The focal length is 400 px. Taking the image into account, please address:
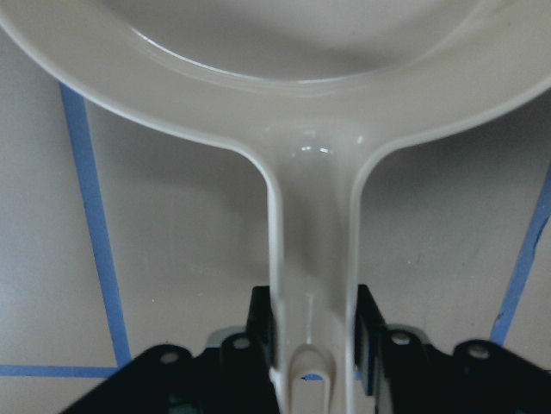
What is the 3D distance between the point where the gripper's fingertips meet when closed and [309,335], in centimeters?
1.8

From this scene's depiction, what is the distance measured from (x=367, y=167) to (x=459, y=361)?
7.2cm

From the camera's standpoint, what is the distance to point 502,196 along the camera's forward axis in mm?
211

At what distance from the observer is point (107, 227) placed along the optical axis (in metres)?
0.215

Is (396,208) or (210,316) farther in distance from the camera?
(210,316)

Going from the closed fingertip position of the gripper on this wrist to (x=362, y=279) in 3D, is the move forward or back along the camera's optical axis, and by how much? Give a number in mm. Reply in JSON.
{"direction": "forward", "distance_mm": 73}

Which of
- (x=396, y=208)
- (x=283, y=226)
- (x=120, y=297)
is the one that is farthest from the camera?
(x=120, y=297)

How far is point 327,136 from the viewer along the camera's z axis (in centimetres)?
16.3

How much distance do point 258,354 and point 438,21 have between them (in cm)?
15.3

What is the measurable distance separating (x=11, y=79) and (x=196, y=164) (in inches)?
3.54

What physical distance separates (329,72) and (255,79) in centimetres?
3.3

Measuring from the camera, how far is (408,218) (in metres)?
0.216

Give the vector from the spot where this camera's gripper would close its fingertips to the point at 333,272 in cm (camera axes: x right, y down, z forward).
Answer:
(0.9, -1.2, 0.5)

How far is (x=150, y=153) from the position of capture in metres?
0.197

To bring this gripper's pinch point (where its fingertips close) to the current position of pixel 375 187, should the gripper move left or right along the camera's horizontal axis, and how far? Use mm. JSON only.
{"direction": "right", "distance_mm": 37}

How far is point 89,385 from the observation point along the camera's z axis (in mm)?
266

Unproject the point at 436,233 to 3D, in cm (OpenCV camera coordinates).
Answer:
(8.4, 1.5, 22.0)

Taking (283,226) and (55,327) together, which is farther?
(55,327)

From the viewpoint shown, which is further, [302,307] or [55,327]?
[55,327]

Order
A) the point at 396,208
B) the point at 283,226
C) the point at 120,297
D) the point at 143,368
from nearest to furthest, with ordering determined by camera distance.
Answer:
the point at 143,368
the point at 283,226
the point at 396,208
the point at 120,297

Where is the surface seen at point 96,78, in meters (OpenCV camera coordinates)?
(-0.065, -0.045, 0.141)

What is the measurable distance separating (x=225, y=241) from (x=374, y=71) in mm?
114

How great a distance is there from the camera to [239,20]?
169 mm

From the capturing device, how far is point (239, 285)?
0.233 metres

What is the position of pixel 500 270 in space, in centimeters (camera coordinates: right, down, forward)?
(12.6, 3.7, 23.2)

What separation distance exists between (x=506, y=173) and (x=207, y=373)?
17.9 centimetres

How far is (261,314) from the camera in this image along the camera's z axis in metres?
0.128
